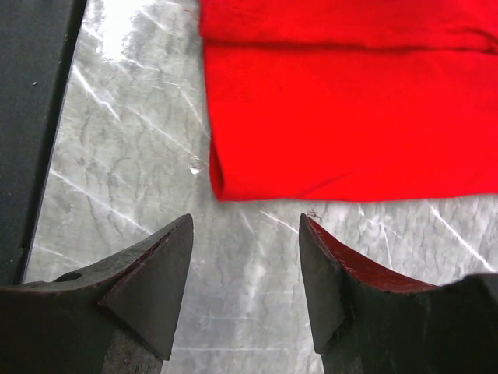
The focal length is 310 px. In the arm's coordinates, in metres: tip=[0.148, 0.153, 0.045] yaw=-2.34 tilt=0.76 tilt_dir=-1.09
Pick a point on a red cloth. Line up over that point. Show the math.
Red cloth: at (353, 100)
Where the gripper would land: (228, 205)
Offset right in the picture: about 0.079 m
Offset up in the picture: about 0.064 m
Picture right, in the arm's axes = (cos(yaw), sin(yaw)) = (cos(-2.34), sin(-2.34)) = (-0.696, -0.718)
Picture up, in the arm's axes = (-sin(yaw), cos(yaw)) = (0.718, -0.696)
Move = offset right * picture right + offset up * picture up = 0.079 * (-0.696, -0.718) + 0.064 * (0.718, -0.696) = (-0.009, -0.101) m
Target = tip + move = (0.148, 0.153) + (-0.009, -0.101) = (0.139, 0.052) m
Length of the move = sqrt((-0.009)^2 + (-0.101)^2) = 0.101 m
Lined up already (within 0.02 m)? 0.101 >= 0.02, so no
